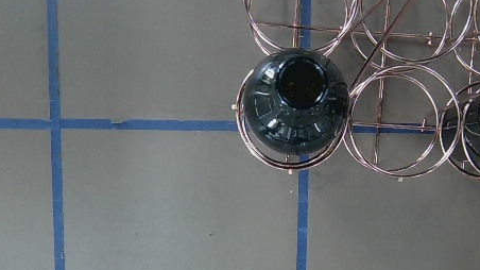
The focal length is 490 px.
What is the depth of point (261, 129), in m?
0.32
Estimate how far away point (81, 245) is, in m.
0.49
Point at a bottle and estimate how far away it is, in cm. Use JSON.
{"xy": [294, 98], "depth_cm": 23.1}
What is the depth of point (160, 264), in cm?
49.9
